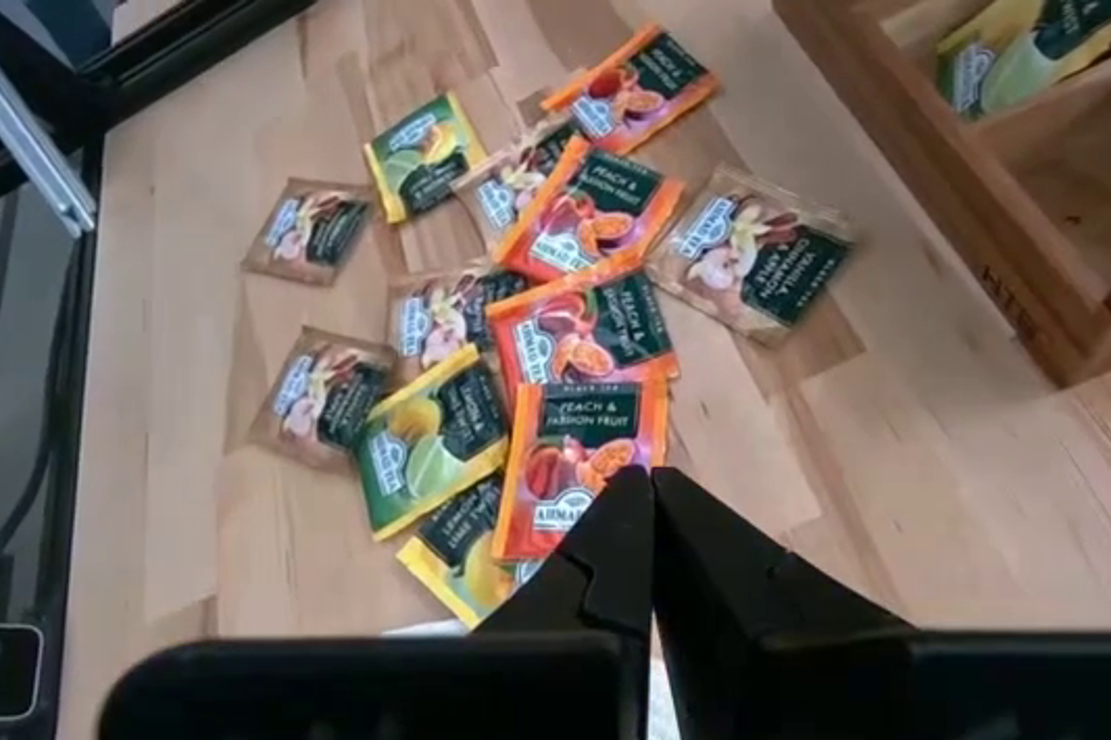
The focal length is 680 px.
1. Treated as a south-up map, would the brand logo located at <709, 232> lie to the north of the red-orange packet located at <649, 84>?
Yes.
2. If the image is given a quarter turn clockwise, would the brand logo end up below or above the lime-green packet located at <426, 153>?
Below.
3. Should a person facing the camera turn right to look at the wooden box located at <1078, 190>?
No.
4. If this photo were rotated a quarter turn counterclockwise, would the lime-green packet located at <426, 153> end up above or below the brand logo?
Below.
